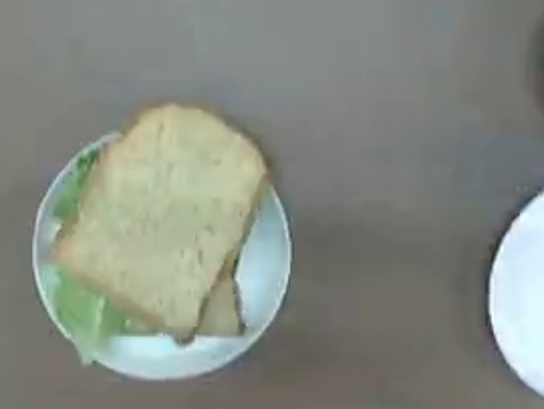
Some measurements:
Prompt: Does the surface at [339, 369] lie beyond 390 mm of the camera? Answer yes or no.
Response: Yes

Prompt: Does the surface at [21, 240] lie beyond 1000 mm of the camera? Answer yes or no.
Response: No

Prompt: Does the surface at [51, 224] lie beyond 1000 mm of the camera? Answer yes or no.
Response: No

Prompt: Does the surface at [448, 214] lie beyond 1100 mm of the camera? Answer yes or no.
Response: No

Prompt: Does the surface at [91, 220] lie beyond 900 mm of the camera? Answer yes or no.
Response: No

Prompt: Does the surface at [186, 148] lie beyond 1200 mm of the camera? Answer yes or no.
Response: No

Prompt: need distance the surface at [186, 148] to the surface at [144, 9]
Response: 119 mm

